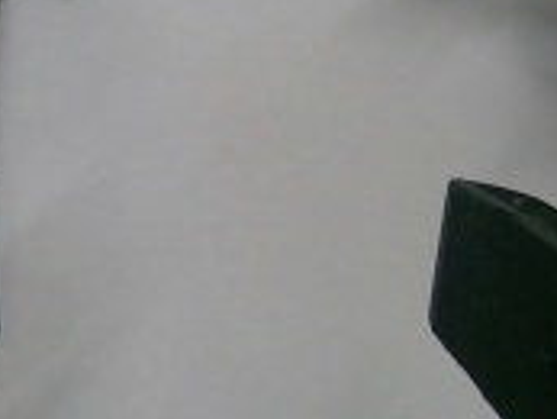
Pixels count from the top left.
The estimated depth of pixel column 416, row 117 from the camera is 299 millimeters.
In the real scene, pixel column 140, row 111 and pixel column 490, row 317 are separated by 150 millimeters, point to point.
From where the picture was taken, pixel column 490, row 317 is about 98 millimeters away.
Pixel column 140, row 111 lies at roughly 222 millimeters from the camera.
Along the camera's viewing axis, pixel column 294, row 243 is 225 millimeters out.
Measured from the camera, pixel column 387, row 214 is 256 millimeters away.
